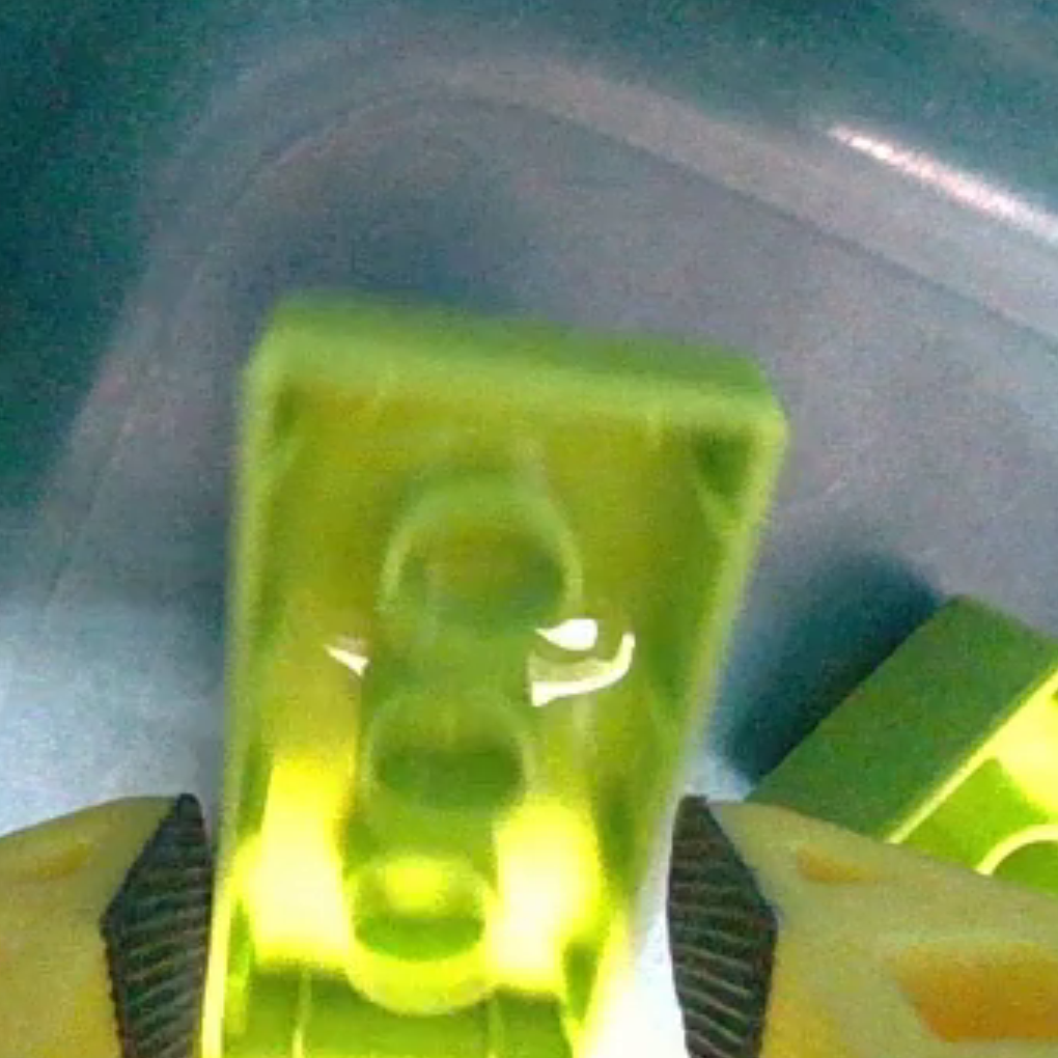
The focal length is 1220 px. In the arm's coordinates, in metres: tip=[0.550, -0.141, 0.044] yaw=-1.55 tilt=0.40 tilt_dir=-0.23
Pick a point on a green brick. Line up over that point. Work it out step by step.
Green brick: at (471, 732)
Going straight down, the gripper lands at: (439, 863)
Offset right in the image: about 0.001 m
Offset up in the image: about 0.012 m
Image right, in the arm's axes = (cos(yaw), sin(yaw)) = (cos(-1.55), sin(-1.55)) = (0.021, -1.000)
Image up, in the arm's axes = (-sin(yaw), cos(yaw)) = (1.000, 0.021)
Move = offset right * image right + offset up * image up = 0.001 * (0.021, -1.000) + 0.012 * (1.000, 0.021) = (0.012, -0.001) m
New position = tip + move = (0.550, -0.141) + (0.012, -0.001) = (0.562, -0.142) m
Distance to move = sqrt(0.012^2 + (-0.001)^2) = 0.012 m
Lined up already (within 0.02 m)? 0.012 < 0.02, so yes
